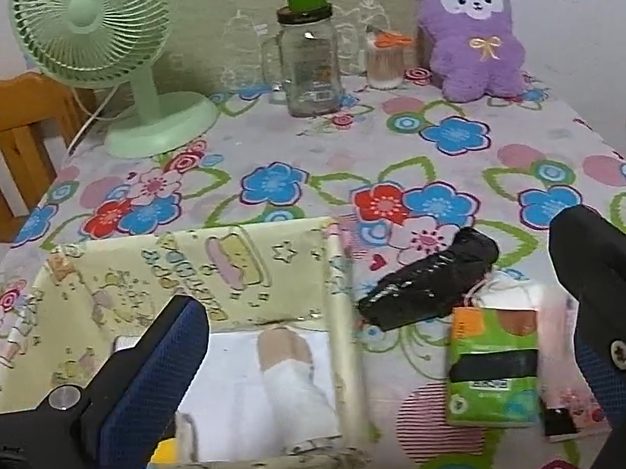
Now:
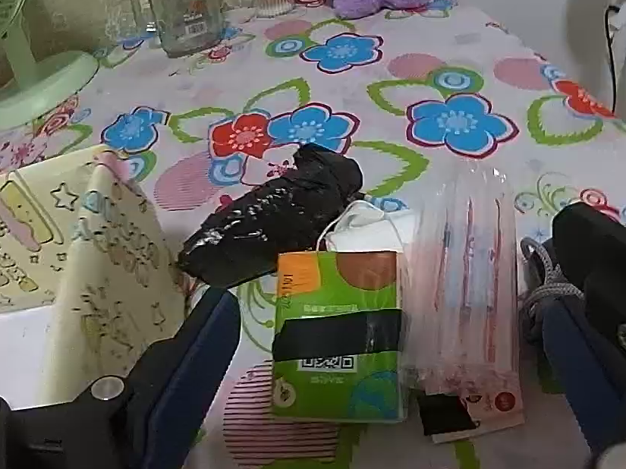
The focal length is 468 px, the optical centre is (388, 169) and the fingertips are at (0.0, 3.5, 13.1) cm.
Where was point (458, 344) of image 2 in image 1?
[573, 375]
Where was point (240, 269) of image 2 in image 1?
[405, 316]
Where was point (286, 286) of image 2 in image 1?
[460, 331]
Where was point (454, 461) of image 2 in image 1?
[563, 454]
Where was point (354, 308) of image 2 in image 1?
[508, 347]
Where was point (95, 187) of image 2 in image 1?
[337, 253]
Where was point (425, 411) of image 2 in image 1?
[546, 420]
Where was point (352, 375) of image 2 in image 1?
[506, 392]
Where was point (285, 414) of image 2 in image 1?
[457, 419]
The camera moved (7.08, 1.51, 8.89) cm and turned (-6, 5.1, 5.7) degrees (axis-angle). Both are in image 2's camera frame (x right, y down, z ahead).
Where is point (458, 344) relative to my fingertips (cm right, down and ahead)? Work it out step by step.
Match in image 1: (573, 375)
Lens distortion: too large to triangulate
Depth: about 17.0 cm
Right of the camera: about 2.7 cm
Down from the camera: about 6.7 cm
Offset = (right, down, depth) - fingertips = (2.7, 6.7, 17.0) - (0.0, 3.5, 13.1) = (2.7, 3.2, 3.9) cm
Would closing now pinch that exact spot? no
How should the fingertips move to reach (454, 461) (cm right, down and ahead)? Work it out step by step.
Match in image 1: (563, 454)
Lens distortion: too large to triangulate
Depth: about 16.3 cm
Right of the camera: about 2.7 cm
Down from the camera: about 11.9 cm
Offset = (right, down, depth) - fingertips = (2.7, 11.9, 16.3) - (0.0, 3.5, 13.1) = (2.7, 8.4, 3.2) cm
Would closing now pinch that exact spot? no
